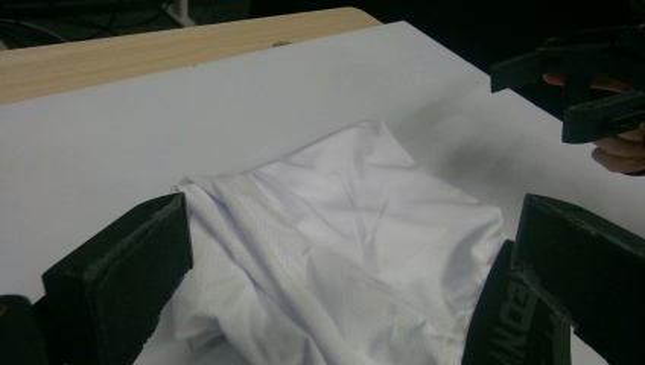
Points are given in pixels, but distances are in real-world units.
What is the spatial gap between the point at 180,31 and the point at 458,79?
0.361 meters

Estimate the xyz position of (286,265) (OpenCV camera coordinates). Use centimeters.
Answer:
(-1.9, 4.3, 17.4)

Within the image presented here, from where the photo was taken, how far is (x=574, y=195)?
1.137 feet

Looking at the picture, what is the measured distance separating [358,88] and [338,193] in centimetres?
16.0

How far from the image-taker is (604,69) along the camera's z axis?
0.790 feet

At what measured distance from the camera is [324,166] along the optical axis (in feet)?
0.862

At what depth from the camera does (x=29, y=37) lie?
1.245 metres

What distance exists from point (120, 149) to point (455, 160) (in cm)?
28.6

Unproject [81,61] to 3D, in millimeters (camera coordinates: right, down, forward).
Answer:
(-219, -110, 297)

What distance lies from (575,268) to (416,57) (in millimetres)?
447

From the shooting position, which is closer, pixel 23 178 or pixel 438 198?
pixel 23 178

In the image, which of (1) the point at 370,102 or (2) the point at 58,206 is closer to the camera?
(2) the point at 58,206

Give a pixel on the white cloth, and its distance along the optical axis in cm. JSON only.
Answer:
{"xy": [358, 245], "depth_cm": 22.3}

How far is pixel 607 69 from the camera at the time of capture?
0.239m

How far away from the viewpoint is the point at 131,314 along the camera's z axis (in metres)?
0.061

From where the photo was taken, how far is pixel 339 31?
50.6cm

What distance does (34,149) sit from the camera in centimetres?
20.2

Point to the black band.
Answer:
[508,320]

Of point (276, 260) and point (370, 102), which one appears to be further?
point (370, 102)
